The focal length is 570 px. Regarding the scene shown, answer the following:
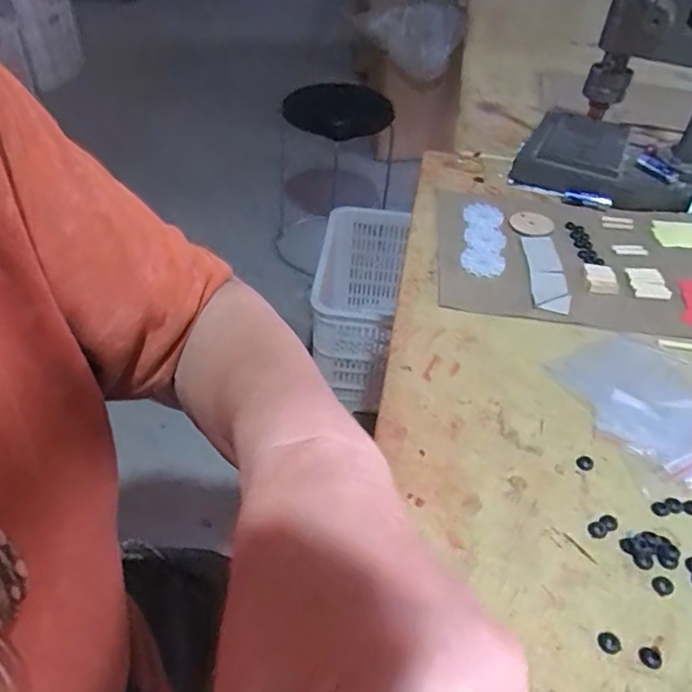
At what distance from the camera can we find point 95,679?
11.17 inches

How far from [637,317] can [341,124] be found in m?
1.062

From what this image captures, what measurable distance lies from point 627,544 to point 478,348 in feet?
0.565

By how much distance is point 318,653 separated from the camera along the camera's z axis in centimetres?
12.6

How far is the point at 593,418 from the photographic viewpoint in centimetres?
38.6

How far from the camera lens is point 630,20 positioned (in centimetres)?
54.4

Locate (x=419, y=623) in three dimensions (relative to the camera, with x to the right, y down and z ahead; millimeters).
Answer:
(16, 61, 125)

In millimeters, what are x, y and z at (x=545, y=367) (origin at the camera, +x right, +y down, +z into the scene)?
(150, 16, 426)

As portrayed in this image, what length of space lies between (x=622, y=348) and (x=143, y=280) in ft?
1.183

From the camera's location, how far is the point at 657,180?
62.6 centimetres

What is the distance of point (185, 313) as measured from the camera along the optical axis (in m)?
0.321

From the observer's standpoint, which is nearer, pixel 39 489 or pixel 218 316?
pixel 39 489

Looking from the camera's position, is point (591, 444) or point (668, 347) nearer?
point (591, 444)

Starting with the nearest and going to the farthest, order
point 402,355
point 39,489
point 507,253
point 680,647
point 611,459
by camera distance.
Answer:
point 39,489, point 680,647, point 611,459, point 402,355, point 507,253

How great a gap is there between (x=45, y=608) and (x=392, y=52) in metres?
2.065

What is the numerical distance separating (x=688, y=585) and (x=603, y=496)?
62mm

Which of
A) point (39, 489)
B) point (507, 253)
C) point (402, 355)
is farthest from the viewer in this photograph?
point (507, 253)

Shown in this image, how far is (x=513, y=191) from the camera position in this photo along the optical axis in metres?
0.626

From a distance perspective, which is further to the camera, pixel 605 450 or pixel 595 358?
pixel 595 358

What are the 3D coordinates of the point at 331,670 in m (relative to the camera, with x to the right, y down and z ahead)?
(-0.003, 0.070, 0.122)

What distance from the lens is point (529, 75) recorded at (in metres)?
0.895

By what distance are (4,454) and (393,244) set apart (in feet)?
4.159

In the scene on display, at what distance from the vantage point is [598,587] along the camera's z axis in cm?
30.6
